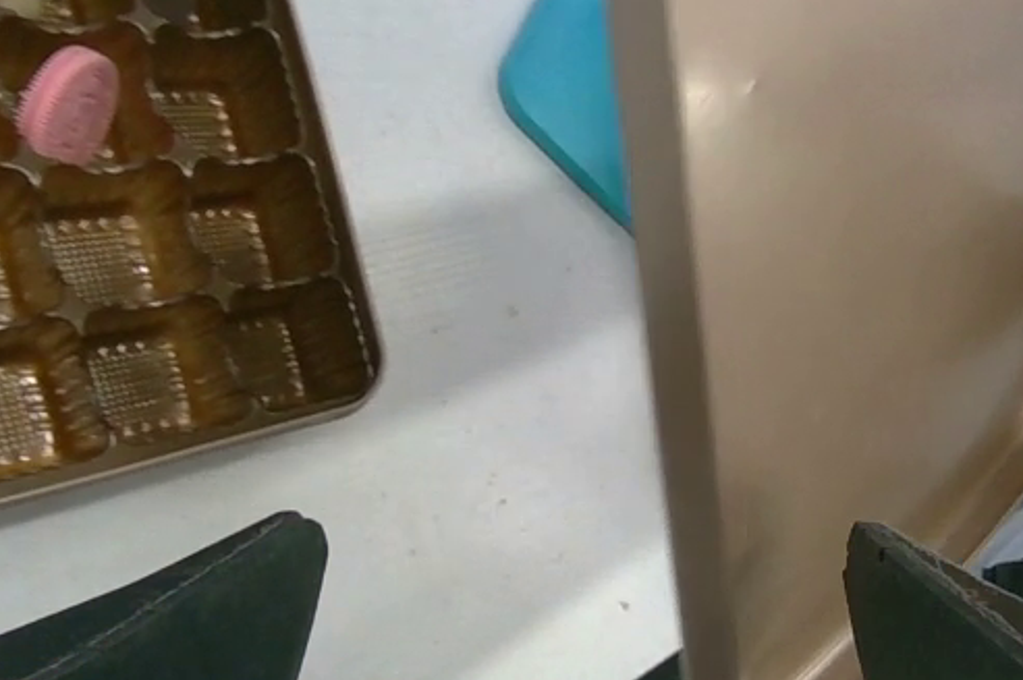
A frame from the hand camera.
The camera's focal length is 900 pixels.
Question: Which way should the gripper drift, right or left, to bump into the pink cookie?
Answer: left

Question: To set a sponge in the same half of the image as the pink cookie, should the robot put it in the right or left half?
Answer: left

